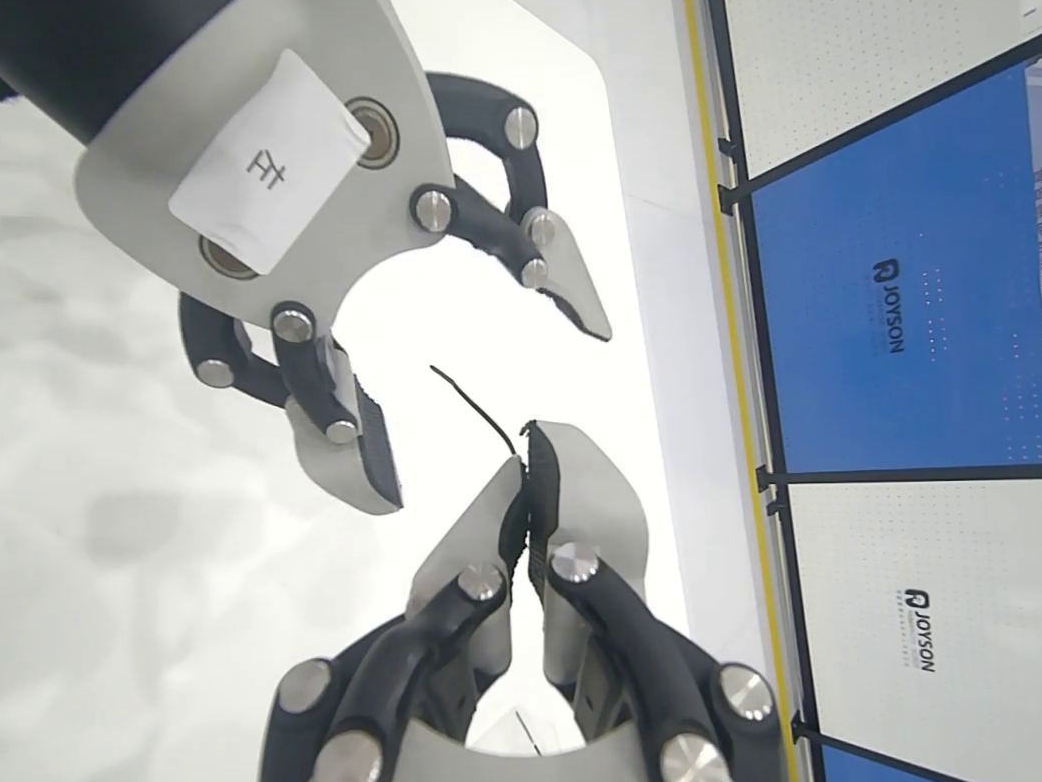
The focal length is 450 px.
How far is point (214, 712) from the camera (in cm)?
24.0
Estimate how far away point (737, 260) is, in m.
2.20
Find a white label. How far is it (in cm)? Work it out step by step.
Pixel: (260, 183)
Opposite edges: (213, 241), (332, 91)
Size in pixels = √((332 - 213)² + (241 - 91)²) = 191 px
Actual size ≈ 3.9 cm
Depth = focal length · actual size / size in pixels = 450 · 3.9 / 191 = 9.2 cm
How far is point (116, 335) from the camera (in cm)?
22.3
